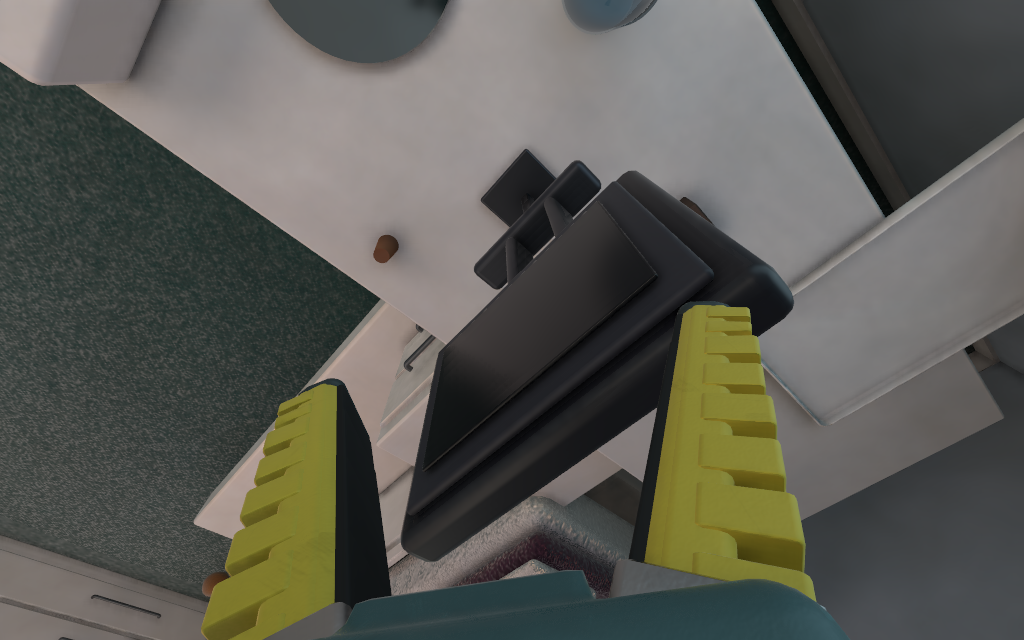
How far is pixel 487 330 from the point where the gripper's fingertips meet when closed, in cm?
17.8

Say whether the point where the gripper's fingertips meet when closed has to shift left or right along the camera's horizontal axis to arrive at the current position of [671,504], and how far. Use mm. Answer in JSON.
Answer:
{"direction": "right", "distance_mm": 25}

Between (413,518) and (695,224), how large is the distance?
23.0cm

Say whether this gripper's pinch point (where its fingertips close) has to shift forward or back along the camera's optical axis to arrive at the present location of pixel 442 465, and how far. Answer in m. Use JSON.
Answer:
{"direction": "forward", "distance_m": 0.111}

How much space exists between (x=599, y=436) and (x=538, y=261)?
15.8 centimetres

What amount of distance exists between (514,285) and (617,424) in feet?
0.525

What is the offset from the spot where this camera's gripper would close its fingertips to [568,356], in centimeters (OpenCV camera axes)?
(2.9, -0.1, 7.7)

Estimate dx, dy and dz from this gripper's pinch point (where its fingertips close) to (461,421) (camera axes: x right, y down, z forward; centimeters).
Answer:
(-3.1, 4.2, 11.7)

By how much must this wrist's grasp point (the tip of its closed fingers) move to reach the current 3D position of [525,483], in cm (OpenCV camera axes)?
(0.7, 6.5, 7.9)

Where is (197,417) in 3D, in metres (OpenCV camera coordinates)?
(-1.450, 0.450, 1.930)

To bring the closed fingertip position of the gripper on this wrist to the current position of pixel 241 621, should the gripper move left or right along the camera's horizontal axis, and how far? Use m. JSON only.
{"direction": "left", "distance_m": 0.043}

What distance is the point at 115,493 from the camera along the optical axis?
7.144 feet

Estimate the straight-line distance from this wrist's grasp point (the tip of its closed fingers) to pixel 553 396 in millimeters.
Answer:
74

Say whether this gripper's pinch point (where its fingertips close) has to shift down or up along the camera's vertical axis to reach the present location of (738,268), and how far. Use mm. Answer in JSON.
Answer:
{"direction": "up", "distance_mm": 41}

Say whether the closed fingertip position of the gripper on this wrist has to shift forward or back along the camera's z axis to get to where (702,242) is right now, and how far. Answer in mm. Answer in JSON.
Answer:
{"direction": "forward", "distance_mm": 59}

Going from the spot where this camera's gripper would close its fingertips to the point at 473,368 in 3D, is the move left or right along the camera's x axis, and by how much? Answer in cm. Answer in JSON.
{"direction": "left", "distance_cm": 2.7}

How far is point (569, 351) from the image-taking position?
0.706ft

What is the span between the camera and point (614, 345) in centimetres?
19.3

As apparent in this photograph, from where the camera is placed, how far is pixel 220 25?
0.558 metres

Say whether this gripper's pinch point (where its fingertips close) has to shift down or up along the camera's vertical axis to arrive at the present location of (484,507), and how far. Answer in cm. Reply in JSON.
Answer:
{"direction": "down", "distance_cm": 8.2}
